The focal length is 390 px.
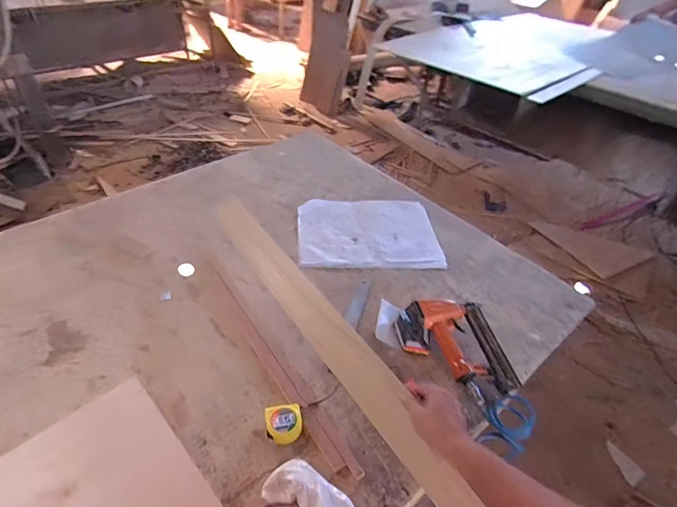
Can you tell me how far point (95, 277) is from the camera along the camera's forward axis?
0.936m

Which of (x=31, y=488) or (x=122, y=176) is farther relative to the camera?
(x=122, y=176)

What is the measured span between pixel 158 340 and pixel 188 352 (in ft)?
0.258

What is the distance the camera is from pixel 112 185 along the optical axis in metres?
2.417

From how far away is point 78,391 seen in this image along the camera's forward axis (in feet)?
2.378

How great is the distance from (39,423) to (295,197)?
88.1 centimetres

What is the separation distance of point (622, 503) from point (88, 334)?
1.900m

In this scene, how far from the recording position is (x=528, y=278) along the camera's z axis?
1.058 metres

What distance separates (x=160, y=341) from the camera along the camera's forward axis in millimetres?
824

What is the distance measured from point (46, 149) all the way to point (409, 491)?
9.007ft

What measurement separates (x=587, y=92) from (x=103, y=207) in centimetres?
247.6

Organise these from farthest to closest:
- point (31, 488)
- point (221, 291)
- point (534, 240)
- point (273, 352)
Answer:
point (534, 240), point (221, 291), point (273, 352), point (31, 488)

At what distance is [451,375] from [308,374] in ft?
0.976

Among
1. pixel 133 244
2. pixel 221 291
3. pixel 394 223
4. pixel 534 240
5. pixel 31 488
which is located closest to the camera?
pixel 31 488

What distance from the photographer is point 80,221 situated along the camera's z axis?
3.468 feet

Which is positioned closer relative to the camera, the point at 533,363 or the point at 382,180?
the point at 533,363

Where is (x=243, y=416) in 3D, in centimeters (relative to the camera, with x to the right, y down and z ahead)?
(-18.5, 31.5, 71.8)

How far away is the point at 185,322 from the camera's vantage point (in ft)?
2.856

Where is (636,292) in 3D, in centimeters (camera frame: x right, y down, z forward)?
(176.5, 23.9, 238.7)

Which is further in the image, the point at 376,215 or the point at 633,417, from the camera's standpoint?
the point at 633,417

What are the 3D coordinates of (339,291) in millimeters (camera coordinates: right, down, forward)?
(-2, 96, 961)

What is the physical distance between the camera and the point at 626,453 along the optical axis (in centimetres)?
151.3

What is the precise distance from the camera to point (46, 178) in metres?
2.297
